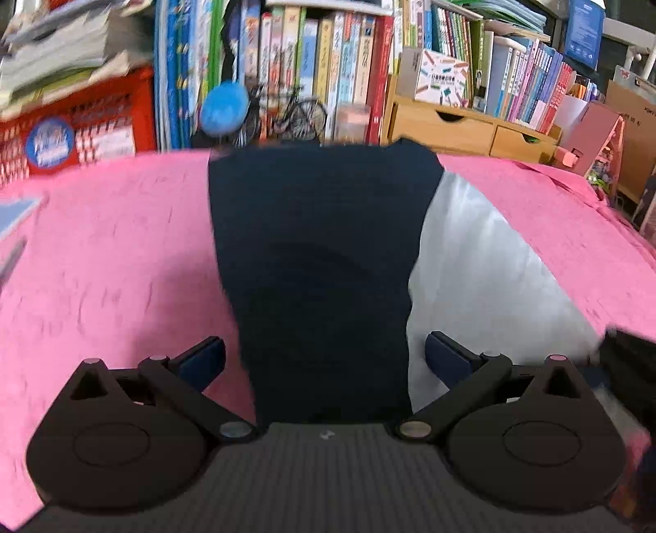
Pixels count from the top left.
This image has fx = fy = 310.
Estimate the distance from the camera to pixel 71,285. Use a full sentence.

Looking through the camera, pixel 71,285 is about 171 mm away.

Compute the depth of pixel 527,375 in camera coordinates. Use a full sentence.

The distance between the lens and pixel 527,375 is 76 mm.

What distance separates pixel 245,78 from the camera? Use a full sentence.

The depth at pixel 245,78 is 375 mm.

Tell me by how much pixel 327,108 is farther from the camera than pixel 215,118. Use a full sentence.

Pixel 327,108 is more remote from the camera than pixel 215,118 by 101 mm.

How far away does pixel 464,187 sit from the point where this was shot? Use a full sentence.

The distance from the camera to pixel 464,187 is 206 mm.

